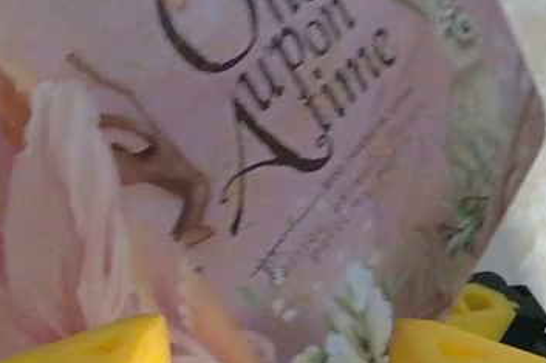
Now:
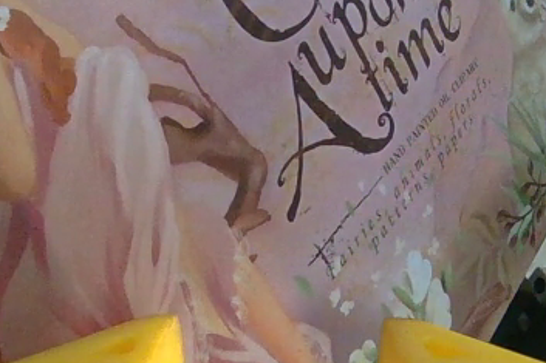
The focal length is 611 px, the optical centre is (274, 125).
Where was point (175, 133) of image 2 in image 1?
[123, 157]
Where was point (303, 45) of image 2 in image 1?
[243, 75]
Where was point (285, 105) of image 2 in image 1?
[226, 130]
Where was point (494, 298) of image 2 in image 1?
[435, 305]
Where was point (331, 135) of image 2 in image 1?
[271, 156]
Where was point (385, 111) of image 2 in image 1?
[324, 134]
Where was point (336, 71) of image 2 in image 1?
[275, 99]
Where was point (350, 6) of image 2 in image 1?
[287, 39]
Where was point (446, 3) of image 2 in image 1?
[381, 33]
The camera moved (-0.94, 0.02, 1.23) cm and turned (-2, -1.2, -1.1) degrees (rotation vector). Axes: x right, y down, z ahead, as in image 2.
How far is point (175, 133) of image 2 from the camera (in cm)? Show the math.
Match in image 1: (123, 157)
Lens distortion: small
With the camera's turn undone = (123, 157) rotated by (2, 1.2, 1.1) degrees = (136, 133)
Disparity in x = 136 − 175 = -39 px
Pixels from centre = 136 − 274 = -138 px
Depth = (focal length × move right − pixels from centre × move ahead) / disparity = (611 × (-0.94) − (-138) × 1.23) / (-39) = (-574.34 − (-169.74)) / (-39) = -404.6 / (-39) = 10.4 cm
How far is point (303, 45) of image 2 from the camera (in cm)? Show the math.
Match in image 1: (243, 75)
Lens distortion: small
With the camera's turn undone = (243, 75) rotated by (2, 1.2, 1.1) degrees = (257, 53)
Disparity in x = 257 − 303 = -46 px
Pixels from centre = 257 − 274 = -17 px
Depth = (focal length × move right − pixels from centre × move ahead) / disparity = (611 × (-0.94) − (-17) × 1.23) / (-46) = (-574.34 − (-20.91)) / (-46) = -553.43 / (-46) = 12.0 cm
